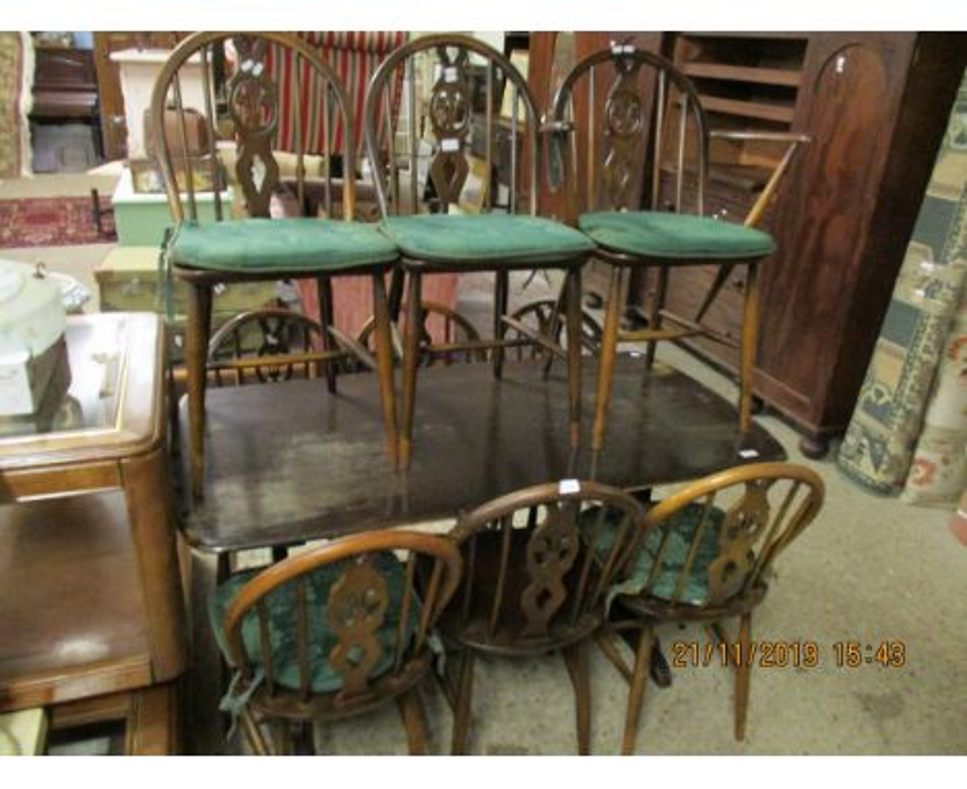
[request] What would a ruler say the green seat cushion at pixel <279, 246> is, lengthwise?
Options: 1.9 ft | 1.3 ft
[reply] 1.3 ft
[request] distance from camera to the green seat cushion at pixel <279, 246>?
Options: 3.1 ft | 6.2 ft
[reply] 6.2 ft
